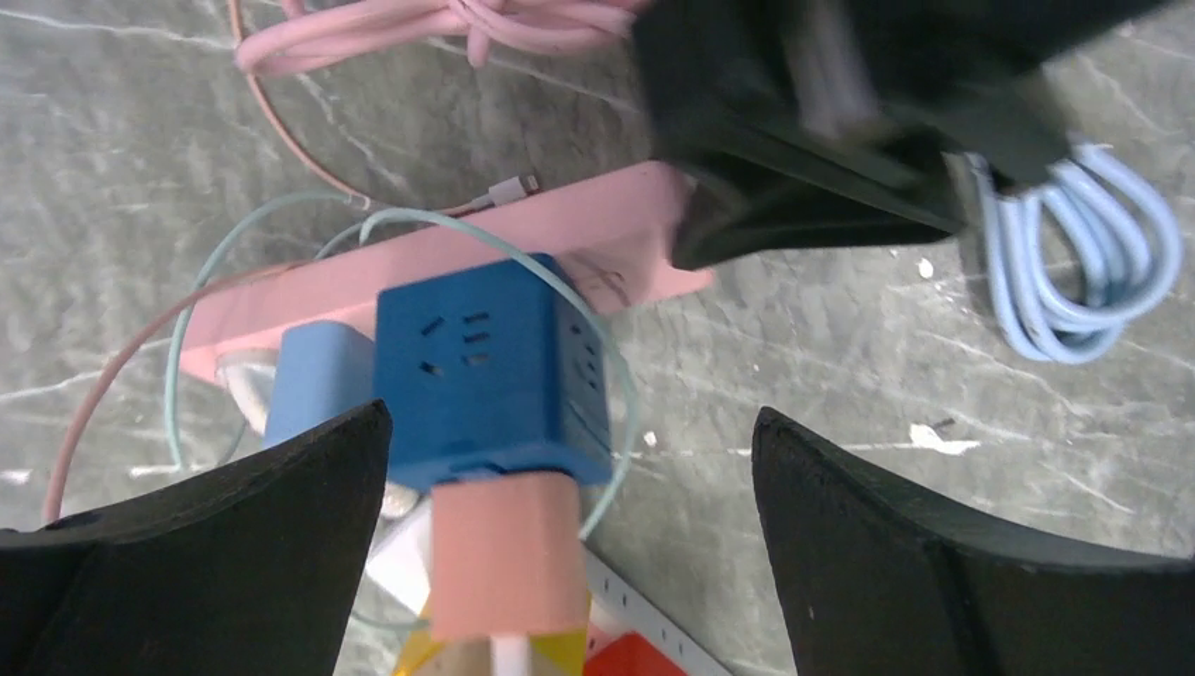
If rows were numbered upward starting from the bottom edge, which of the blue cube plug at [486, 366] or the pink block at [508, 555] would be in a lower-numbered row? the pink block
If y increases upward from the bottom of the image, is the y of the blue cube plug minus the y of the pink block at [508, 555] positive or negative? positive
